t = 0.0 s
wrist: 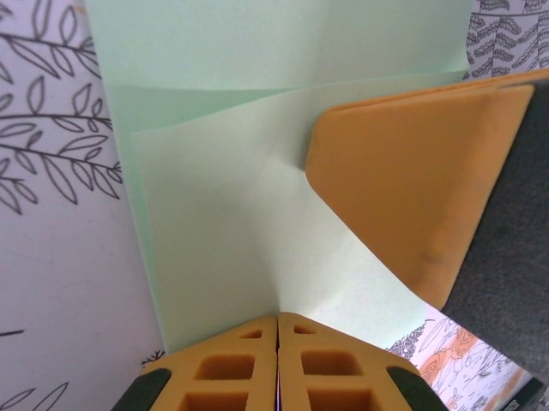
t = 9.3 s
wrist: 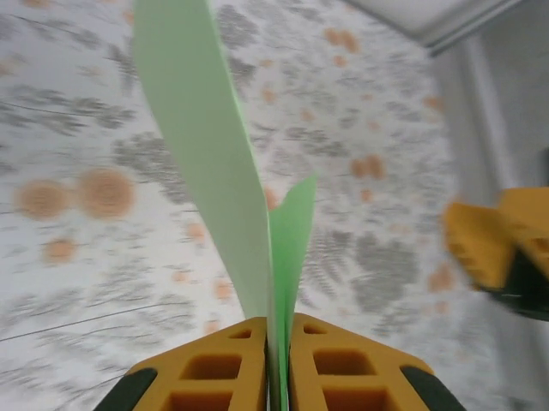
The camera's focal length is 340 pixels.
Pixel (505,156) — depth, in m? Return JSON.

{"result_m": 0.639}

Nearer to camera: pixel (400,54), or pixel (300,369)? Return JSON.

{"result": "pixel (300,369)"}

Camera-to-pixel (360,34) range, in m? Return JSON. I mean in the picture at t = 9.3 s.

{"result_m": 0.544}

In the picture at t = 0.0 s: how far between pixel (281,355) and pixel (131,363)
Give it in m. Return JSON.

{"result_m": 0.033}

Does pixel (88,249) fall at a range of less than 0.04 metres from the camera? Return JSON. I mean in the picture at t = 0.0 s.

{"result": false}

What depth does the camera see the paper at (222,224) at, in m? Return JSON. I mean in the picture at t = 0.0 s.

{"result_m": 0.072}

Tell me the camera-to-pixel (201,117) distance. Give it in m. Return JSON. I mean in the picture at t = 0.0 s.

{"result_m": 0.062}

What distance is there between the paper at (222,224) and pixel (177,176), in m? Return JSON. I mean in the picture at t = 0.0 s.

{"result_m": 0.015}

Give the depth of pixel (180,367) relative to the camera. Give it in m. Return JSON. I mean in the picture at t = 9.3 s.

{"result_m": 0.064}

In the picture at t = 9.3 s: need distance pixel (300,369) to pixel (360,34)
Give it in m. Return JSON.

{"result_m": 0.588}

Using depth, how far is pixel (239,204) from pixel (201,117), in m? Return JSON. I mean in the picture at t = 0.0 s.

{"result_m": 0.020}

